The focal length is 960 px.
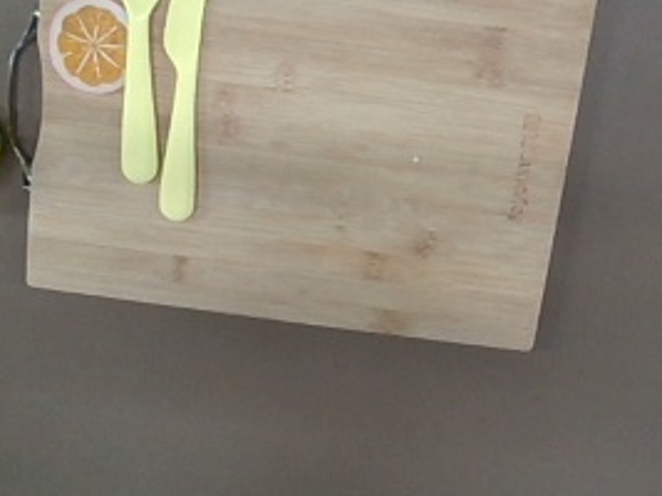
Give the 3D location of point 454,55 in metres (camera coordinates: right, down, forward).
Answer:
(0.075, -0.116, 0.572)

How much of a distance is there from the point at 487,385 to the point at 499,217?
0.395 feet

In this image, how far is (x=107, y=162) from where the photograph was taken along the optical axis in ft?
1.98

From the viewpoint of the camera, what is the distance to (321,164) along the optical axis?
23.51 inches

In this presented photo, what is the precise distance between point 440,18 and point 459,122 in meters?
0.07

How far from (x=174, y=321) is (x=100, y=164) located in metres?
0.12

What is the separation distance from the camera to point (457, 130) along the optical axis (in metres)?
0.59

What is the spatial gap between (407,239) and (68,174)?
21.6 cm

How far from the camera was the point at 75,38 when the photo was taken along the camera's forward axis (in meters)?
0.58

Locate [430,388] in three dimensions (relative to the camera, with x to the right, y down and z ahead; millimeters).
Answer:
(67, 93, 649)

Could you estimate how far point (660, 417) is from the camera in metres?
0.65

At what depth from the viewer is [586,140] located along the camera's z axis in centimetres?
59.4

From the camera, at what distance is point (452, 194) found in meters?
0.60

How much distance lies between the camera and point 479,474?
0.67 m

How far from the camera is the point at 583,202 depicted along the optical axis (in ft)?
1.99

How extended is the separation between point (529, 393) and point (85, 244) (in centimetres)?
30.6

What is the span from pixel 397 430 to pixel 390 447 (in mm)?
14

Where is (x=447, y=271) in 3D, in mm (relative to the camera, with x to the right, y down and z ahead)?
(75, 14, 613)

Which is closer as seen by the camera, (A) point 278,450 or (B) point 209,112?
(B) point 209,112

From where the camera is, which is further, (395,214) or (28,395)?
(28,395)

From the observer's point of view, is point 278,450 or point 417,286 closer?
point 417,286
